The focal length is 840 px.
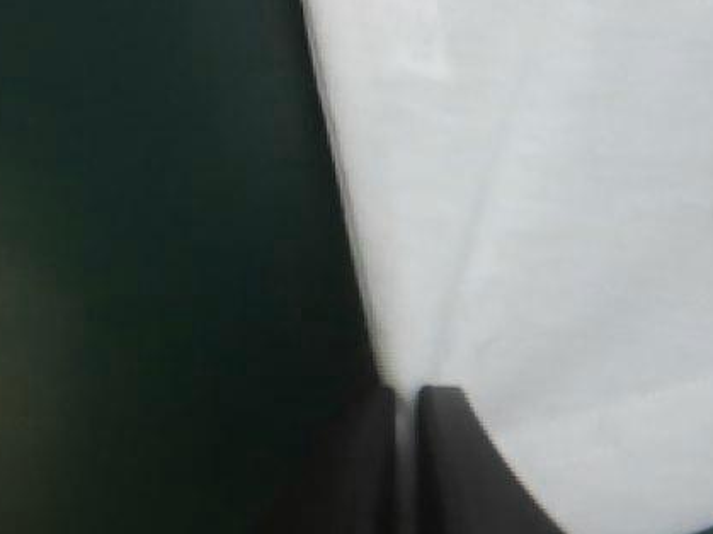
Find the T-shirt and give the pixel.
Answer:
(666, 165)

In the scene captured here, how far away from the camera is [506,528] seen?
0.08 meters

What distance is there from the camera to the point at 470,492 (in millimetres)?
87

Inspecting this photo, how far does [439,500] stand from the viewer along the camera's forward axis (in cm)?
8.8

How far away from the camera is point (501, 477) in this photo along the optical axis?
0.299 ft

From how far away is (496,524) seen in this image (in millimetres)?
82

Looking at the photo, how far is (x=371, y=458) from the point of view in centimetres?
9.5

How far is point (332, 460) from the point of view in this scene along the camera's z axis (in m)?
0.10
